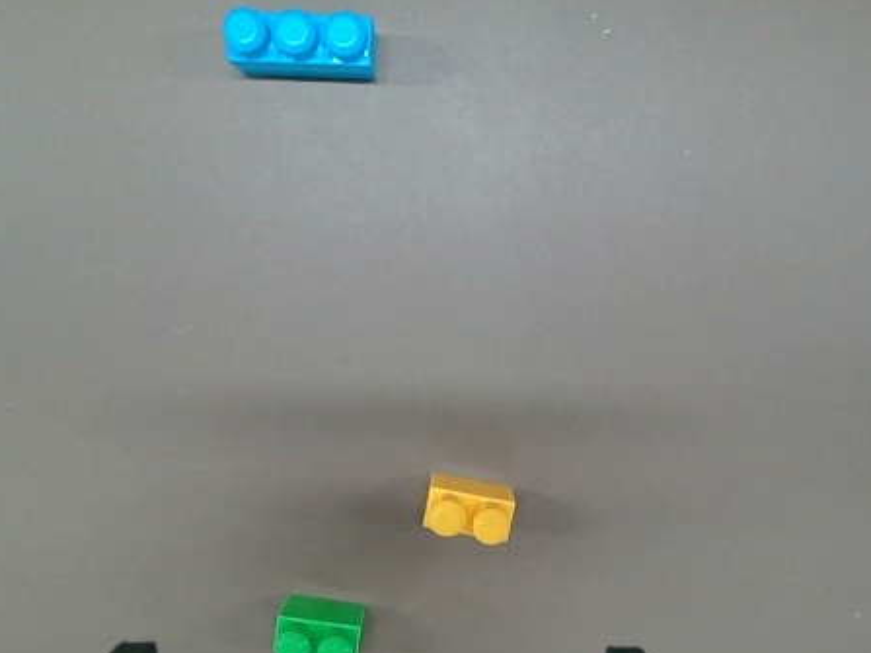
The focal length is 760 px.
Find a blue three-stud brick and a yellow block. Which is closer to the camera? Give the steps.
Blue three-stud brick: at (295, 45), depth ≈ 47.9 cm
Yellow block: at (462, 505), depth ≈ 53.8 cm
Compare the depths: 47.9 < 53.8
Closer to the camera: blue three-stud brick
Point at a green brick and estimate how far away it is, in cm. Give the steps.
Position in the image: (320, 630)
Opposite edges: (278, 627), (359, 638)
Span in the image = √((359 − 278)² + (638 − 627)²) = 82 px
Physical span ≈ 6.0 cm
Depth = focal length × physical span ÷ span in the image = 760 × 6.0 ÷ 82 = 55.6 cm
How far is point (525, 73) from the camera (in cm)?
52.7
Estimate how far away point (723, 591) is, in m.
0.591
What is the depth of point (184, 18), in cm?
52.1
